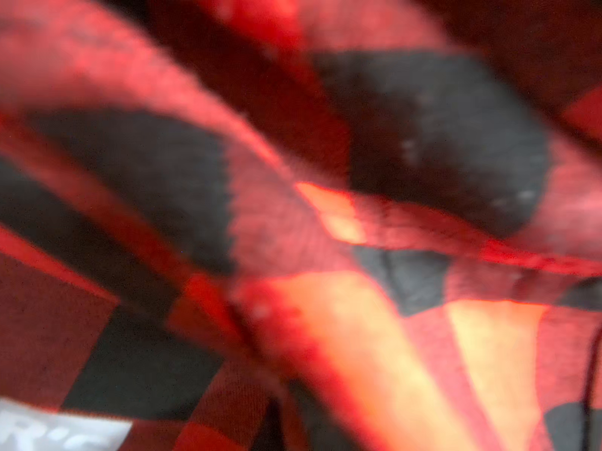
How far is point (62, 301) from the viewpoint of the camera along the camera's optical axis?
2.89 inches

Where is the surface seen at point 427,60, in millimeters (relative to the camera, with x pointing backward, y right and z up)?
(-46, 24, 29)

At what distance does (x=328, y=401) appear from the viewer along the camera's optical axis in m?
0.065

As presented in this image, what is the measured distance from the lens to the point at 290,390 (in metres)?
0.071

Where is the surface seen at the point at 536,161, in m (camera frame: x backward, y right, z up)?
(-0.047, 0.045, 0.011)

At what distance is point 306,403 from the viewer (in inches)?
2.64

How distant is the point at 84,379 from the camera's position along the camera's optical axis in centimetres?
7.4

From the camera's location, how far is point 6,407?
0.235 feet

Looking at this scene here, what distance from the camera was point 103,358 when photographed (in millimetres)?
75

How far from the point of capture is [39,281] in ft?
0.237

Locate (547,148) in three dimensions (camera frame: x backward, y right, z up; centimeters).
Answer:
(-4.7, 4.7, 1.4)

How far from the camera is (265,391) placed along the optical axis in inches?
3.00
